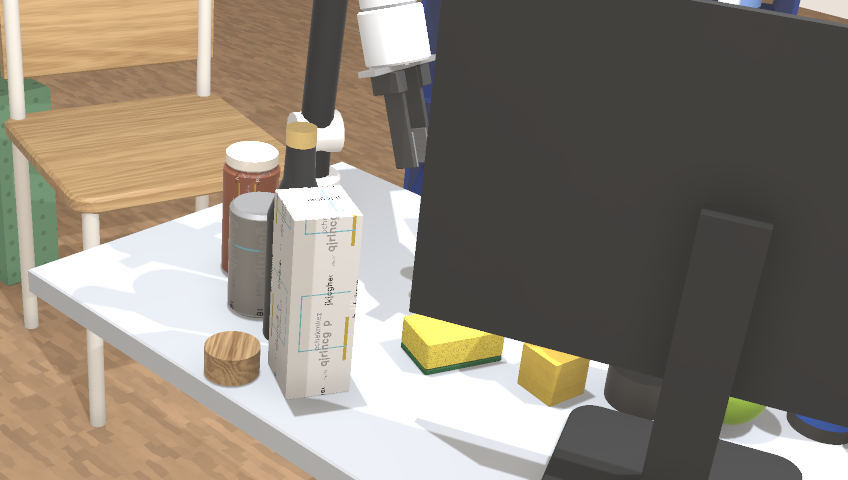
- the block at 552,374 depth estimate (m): 1.115
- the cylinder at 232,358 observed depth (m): 1.099
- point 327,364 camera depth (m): 1.095
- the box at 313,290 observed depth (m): 1.051
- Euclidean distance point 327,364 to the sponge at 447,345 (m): 0.130
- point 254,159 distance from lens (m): 1.232
